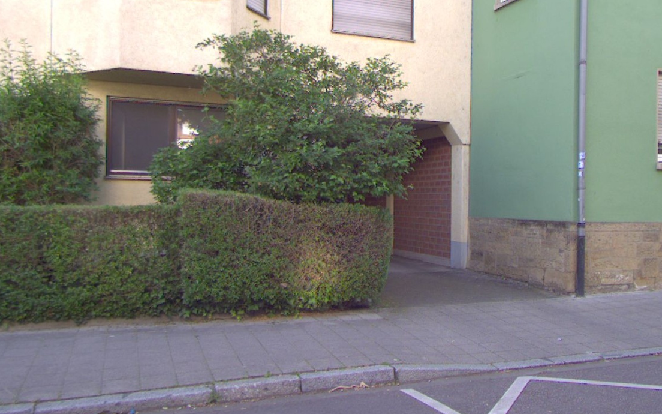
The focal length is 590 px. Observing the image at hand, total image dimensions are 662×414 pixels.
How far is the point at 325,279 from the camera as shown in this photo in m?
7.41

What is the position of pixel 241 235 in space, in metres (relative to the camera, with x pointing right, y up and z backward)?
(-1.07, -0.33, -7.22)

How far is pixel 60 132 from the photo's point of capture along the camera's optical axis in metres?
7.62

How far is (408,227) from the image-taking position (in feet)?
46.3

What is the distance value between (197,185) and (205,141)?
0.72 m

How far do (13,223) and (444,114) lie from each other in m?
7.97

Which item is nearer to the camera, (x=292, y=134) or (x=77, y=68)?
(x=292, y=134)

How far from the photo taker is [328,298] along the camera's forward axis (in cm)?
761

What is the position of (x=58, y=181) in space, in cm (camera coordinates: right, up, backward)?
(-348, 31, -777)

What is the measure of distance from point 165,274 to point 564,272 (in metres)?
6.08

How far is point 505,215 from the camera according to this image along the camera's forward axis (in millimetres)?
10735

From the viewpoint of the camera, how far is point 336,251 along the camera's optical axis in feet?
24.7

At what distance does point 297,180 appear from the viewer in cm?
765

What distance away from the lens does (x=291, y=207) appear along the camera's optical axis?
7.22 metres

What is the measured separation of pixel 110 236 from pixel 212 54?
141 inches

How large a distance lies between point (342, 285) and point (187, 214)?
82.8 inches

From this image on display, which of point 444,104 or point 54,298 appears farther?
point 444,104

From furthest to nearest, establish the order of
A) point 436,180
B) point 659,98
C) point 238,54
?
point 436,180 → point 659,98 → point 238,54

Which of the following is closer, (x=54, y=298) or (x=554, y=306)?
(x=54, y=298)

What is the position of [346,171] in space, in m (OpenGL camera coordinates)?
(0.21, 0.44, -7.54)

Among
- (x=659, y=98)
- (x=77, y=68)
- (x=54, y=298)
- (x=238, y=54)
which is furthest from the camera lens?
(x=659, y=98)

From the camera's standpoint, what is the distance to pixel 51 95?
771 centimetres

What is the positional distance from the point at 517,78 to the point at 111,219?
7.21m
